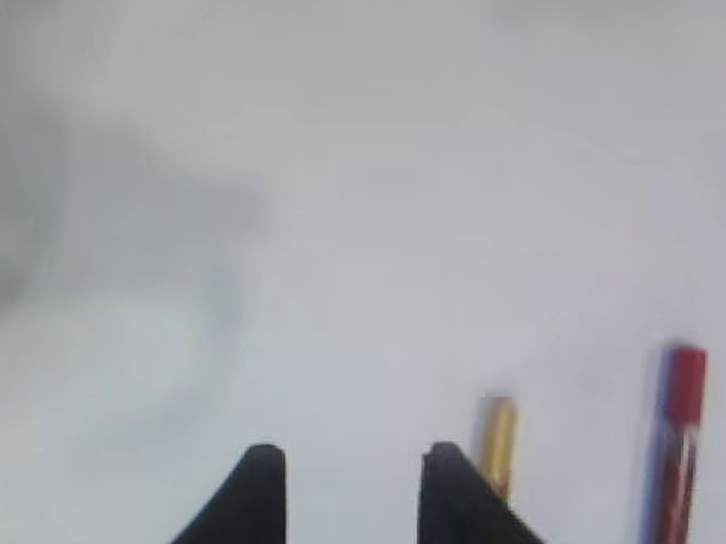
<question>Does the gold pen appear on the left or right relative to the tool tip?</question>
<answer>Right, no doubt.</answer>
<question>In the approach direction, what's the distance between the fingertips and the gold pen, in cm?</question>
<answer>Close to 15.9 cm.</answer>
